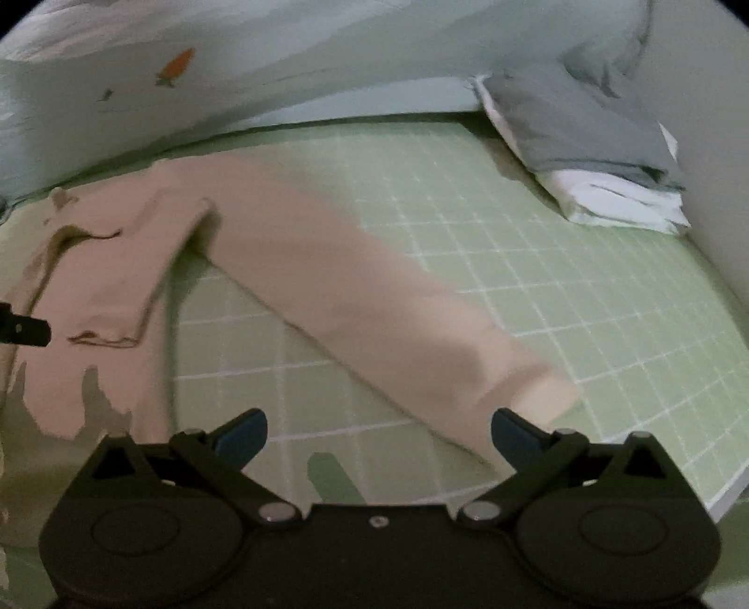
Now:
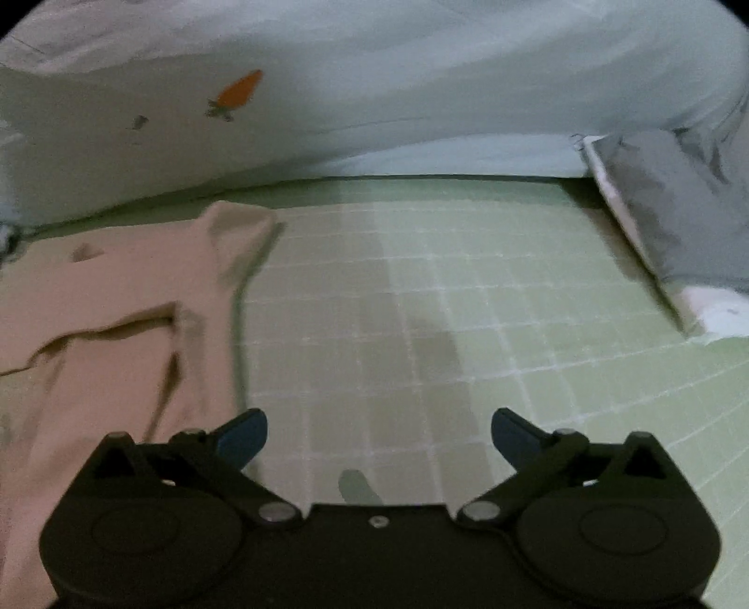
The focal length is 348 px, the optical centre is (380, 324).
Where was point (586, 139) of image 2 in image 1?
[478, 78]
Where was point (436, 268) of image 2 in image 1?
[323, 175]
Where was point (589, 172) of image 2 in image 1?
[480, 105]
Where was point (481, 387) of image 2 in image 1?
[340, 238]
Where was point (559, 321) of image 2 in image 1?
[425, 201]
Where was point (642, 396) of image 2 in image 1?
[507, 251]
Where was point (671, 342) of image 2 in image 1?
[550, 221]
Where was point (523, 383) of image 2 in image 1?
[378, 236]
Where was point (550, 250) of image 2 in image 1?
[433, 162]
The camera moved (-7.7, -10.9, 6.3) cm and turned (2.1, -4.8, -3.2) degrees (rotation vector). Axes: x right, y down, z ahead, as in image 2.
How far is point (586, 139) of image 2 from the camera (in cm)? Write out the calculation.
In image 1: (478, 78)
Lens distortion: too large to triangulate
Depth ≈ 38.6 cm
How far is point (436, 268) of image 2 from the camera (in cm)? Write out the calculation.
In image 1: (323, 175)
Lens distortion: too large to triangulate
Depth ≈ 32.1 cm
